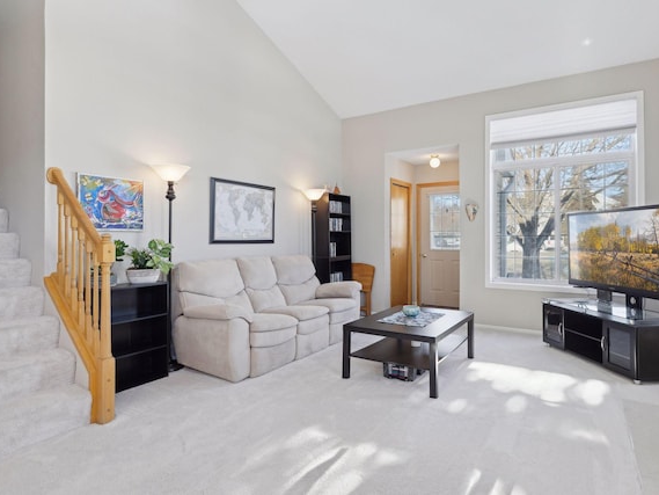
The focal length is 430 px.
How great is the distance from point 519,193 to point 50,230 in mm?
5027

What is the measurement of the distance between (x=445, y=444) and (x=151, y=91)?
12.1ft

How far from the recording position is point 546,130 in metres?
5.22

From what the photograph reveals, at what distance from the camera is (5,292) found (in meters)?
2.91

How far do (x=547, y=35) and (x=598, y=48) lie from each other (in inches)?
21.9

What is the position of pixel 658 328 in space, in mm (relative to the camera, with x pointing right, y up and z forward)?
(2548, -629, 3398)

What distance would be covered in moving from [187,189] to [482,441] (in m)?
3.32

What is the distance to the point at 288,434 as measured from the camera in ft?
8.25

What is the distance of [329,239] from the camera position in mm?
5826

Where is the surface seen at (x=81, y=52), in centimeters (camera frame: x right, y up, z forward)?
(-196, 153, 334)

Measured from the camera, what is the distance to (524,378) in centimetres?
352

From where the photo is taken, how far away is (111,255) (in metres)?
2.70

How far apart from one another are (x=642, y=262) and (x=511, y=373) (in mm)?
1528

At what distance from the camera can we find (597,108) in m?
4.86

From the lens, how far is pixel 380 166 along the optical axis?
6.35 m

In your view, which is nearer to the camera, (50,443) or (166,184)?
(50,443)

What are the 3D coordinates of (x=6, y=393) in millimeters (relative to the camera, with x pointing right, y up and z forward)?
(-1894, -855, 2467)

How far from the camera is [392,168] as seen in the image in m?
6.49

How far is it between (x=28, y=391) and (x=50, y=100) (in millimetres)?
2058

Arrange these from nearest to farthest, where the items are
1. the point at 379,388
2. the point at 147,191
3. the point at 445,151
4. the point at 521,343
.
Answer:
1. the point at 379,388
2. the point at 147,191
3. the point at 521,343
4. the point at 445,151

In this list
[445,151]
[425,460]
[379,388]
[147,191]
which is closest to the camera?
[425,460]

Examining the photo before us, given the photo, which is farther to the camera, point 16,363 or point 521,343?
point 521,343
